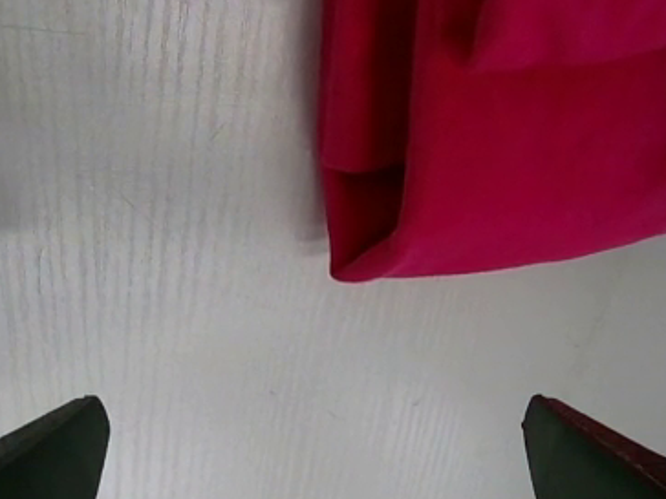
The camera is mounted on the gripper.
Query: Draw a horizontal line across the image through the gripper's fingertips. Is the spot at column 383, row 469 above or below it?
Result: below
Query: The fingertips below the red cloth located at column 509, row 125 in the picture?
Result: yes
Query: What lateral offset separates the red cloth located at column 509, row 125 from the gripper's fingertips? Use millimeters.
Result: 53 to the right
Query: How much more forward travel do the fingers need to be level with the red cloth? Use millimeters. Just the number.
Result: 76
